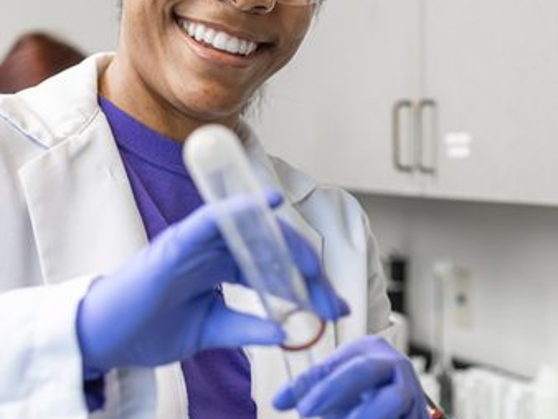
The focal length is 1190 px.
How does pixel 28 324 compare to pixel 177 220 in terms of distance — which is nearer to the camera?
pixel 28 324

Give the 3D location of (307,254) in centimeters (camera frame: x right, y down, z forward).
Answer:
(2, 3, 80)

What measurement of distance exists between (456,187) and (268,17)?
0.97 m

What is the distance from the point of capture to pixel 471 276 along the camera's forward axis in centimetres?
270

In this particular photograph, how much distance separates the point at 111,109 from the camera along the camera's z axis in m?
1.21

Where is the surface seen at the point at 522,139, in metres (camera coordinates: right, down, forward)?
(0.37, -0.11, 1.81)

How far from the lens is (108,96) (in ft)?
4.03

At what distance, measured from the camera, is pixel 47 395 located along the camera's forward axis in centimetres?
81

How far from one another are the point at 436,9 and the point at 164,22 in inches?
40.1

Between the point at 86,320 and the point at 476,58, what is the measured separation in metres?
1.25

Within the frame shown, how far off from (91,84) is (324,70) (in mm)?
1368

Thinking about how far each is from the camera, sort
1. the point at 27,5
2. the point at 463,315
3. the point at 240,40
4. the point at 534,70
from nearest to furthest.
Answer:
the point at 240,40 < the point at 534,70 < the point at 463,315 < the point at 27,5

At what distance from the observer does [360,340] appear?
873 mm

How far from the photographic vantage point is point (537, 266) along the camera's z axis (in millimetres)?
2431

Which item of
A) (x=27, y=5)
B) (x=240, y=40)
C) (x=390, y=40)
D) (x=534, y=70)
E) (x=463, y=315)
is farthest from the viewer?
(x=27, y=5)

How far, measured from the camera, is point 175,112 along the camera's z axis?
1214 mm

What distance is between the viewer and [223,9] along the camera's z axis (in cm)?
108

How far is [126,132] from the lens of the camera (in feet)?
3.93

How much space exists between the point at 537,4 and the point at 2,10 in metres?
2.01

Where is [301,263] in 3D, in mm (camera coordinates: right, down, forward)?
(15, 36, 799)

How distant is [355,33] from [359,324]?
1259mm

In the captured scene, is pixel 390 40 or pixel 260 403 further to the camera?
pixel 390 40

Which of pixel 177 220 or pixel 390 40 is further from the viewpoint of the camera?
pixel 390 40
